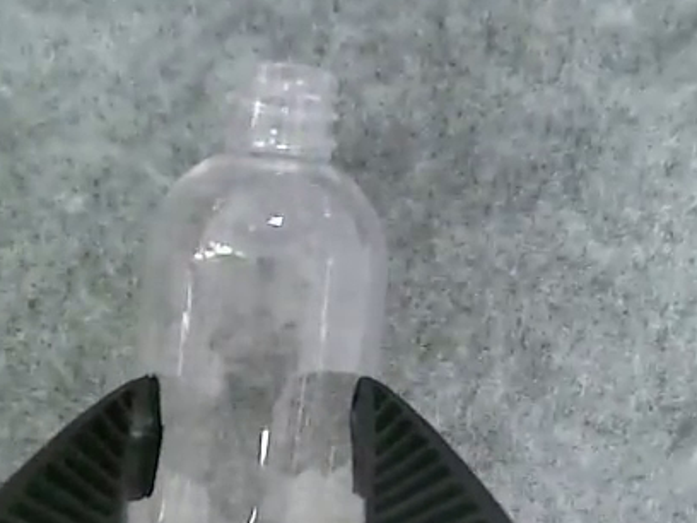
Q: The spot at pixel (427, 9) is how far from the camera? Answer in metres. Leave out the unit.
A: 0.150
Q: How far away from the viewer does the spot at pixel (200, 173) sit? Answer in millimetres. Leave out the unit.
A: 136
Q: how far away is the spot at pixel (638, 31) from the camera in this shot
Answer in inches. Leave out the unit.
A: 6.5
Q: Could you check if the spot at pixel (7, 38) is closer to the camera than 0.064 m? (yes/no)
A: No.
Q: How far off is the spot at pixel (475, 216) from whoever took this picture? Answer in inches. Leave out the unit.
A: 6.3
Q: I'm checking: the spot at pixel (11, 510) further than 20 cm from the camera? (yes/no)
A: No.
